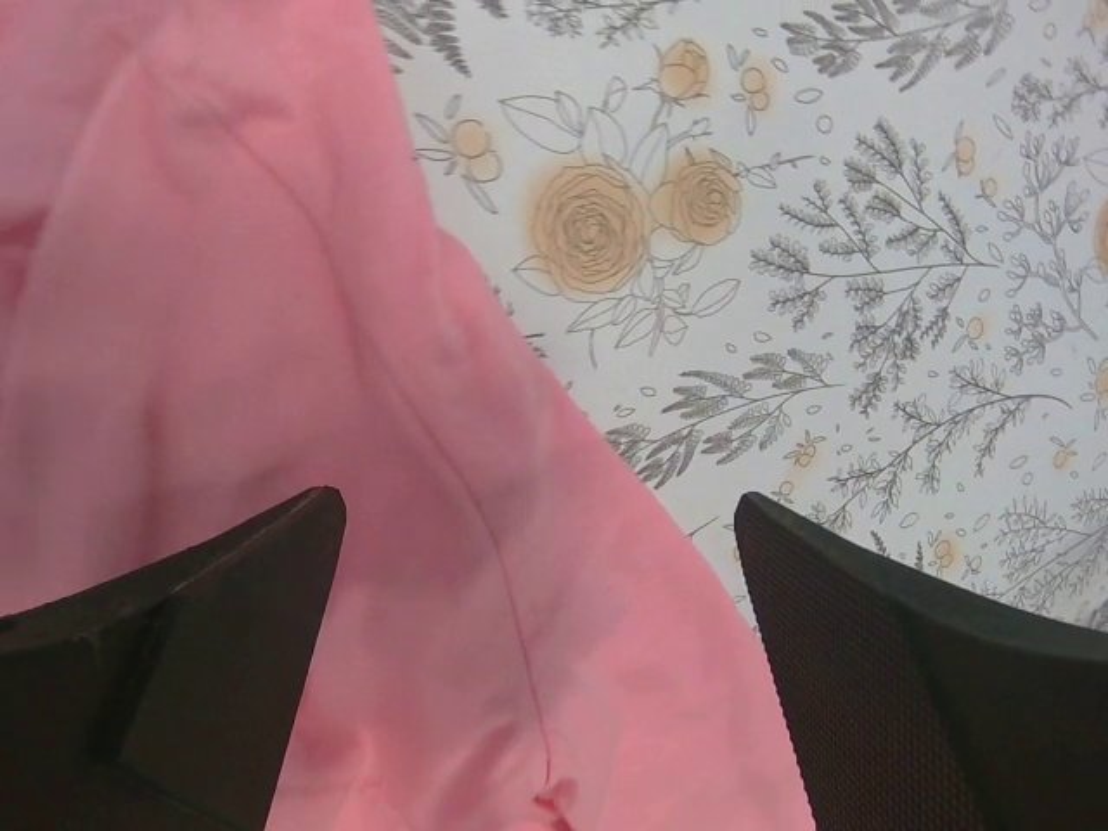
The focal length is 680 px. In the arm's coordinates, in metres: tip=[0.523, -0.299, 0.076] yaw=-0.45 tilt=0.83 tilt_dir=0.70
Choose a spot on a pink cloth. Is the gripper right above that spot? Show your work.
Pink cloth: at (244, 321)
Where the gripper would land: (494, 479)
Gap right in the image ≈ -0.057 m
Gap up in the image ≈ 0.040 m
Image right, in the arm's axes = (cos(yaw), sin(yaw)) = (cos(-0.45), sin(-0.45)) = (0.900, -0.435)
Image up, in the arm's axes = (-sin(yaw), cos(yaw)) = (0.435, 0.900)
Move = gap right × image right + gap up × image up = -0.057 × (0.900, -0.435) + 0.040 × (0.435, 0.900) = (-0.034, 0.061) m
Target = tip + move = (0.523, -0.299) + (-0.034, 0.061) = (0.489, -0.238) m
Distance to move = √((-0.034)² + 0.061²) = 0.070 m
Lined up (within 0.02 m)? 0.070 ≥ 0.02, so no
